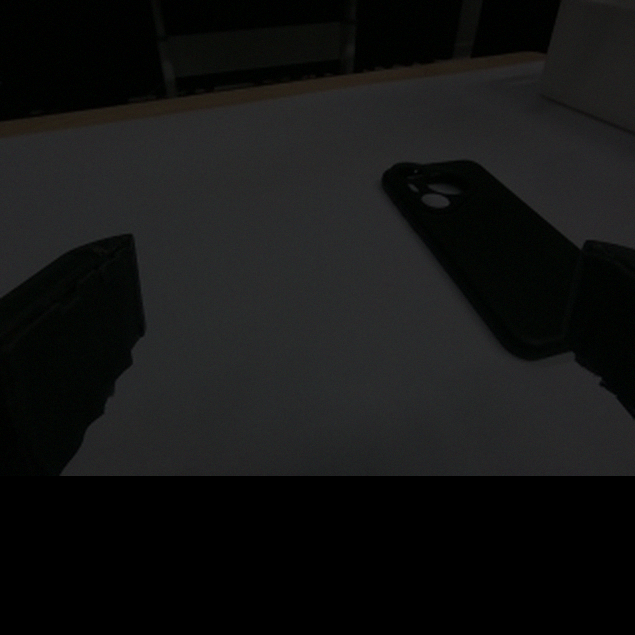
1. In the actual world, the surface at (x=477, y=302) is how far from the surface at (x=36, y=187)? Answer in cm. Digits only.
29.2
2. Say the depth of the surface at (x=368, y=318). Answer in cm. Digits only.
20.8
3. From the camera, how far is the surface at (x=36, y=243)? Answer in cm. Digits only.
24.7
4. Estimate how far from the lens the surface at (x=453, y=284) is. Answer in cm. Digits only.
22.8
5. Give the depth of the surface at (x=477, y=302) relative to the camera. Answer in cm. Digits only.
21.1
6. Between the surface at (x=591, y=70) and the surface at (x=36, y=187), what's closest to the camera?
surface at (x=36, y=187)
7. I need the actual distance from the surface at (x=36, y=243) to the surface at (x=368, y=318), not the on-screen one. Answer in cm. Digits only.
19.5
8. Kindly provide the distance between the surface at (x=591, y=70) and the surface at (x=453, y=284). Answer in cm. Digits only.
30.7
